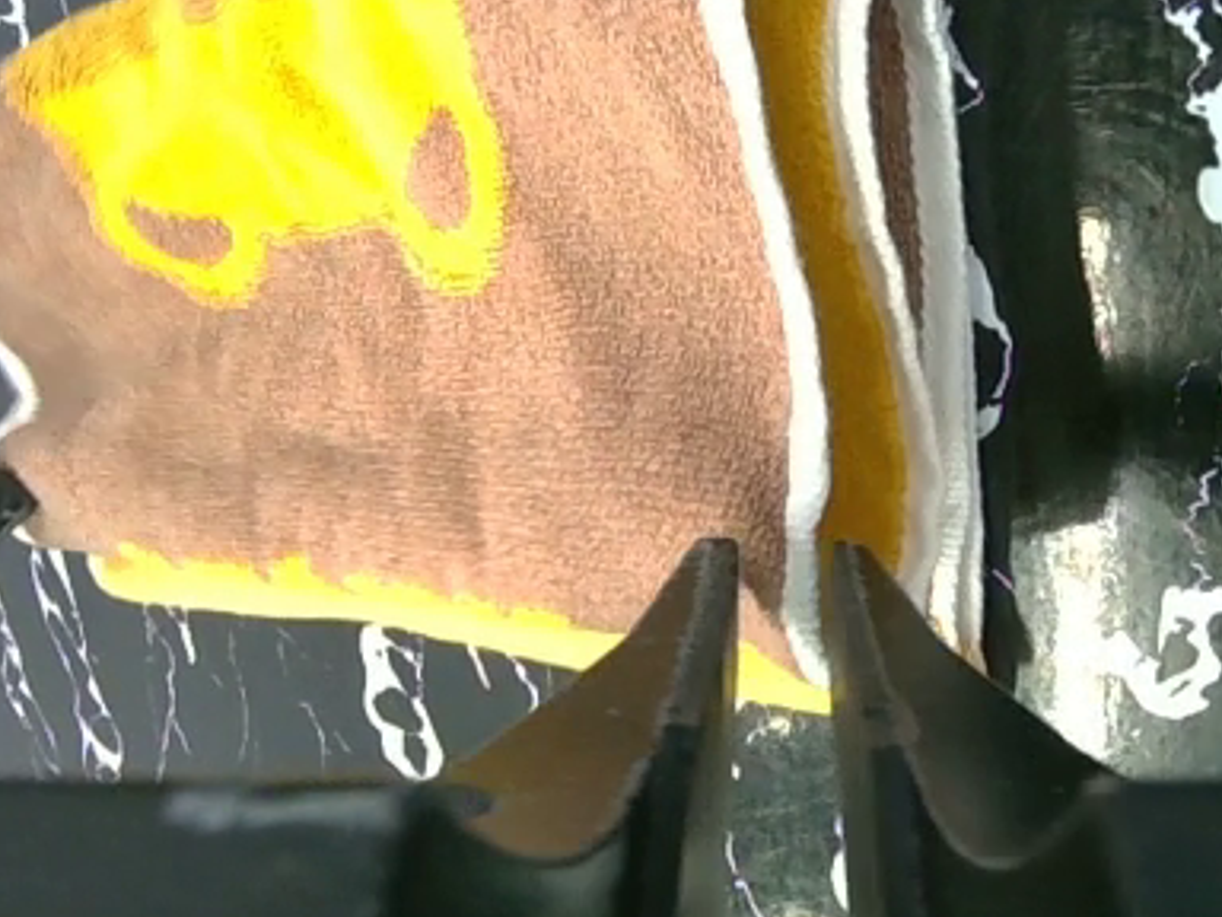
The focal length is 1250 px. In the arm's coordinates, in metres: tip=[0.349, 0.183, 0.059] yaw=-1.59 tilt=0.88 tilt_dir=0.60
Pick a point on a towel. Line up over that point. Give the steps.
Towel: pixel (482, 240)
Where the gripper would land: (814, 558)
Offset right in the picture ≈ -0.074 m
Offset up in the picture ≈ 0.037 m
Picture right, in the arm's axes = (cos(yaw), sin(yaw)) = (cos(-1.59), sin(-1.59)) = (-0.019, -1.000)
Picture up, in the arm's axes = (-sin(yaw), cos(yaw)) = (1.000, -0.019)
Move = offset right · picture right + offset up · picture up = -0.074 · (-0.019, -1.000) + 0.037 · (1.000, -0.019) = (0.038, 0.073) m
Goal = tip + move = (0.349, 0.183) + (0.038, 0.073) = (0.387, 0.256) m
Distance to move = √(0.038² + 0.073²) = 0.082 m
Lined up to begin with (within 0.02 m)? 0.082 ≥ 0.02, so no
